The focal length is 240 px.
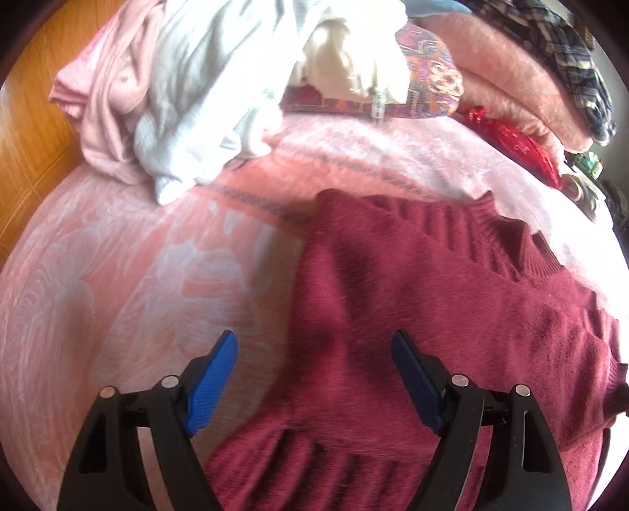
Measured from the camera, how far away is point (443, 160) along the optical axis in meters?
0.301

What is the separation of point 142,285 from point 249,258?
0.104 m

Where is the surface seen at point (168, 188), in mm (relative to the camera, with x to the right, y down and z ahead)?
(-157, -85, 217)

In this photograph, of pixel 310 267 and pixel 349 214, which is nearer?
pixel 310 267

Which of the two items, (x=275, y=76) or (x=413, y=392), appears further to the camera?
(x=275, y=76)

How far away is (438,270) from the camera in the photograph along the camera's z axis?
165 mm

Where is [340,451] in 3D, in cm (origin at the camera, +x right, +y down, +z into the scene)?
(1.5, 10.2, 10.6)

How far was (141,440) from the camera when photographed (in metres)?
0.103

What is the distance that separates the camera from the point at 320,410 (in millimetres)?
106

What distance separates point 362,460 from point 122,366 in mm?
182

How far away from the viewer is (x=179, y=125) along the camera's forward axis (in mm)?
178

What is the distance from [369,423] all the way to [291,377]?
50mm

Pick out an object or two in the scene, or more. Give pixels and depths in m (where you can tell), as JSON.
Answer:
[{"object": "pink blanket", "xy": [138, 275], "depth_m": 0.180}, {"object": "dark red knitted sweater", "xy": [413, 307], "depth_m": 0.145}, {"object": "red pouch", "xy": [511, 142]}]

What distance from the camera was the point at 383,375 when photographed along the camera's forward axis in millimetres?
122

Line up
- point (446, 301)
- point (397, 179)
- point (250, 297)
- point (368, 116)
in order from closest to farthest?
point (446, 301) → point (250, 297) → point (397, 179) → point (368, 116)

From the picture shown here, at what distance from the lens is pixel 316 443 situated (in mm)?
107

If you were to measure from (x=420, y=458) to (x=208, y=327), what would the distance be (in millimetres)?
165

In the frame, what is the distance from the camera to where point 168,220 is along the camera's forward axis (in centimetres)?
21.9
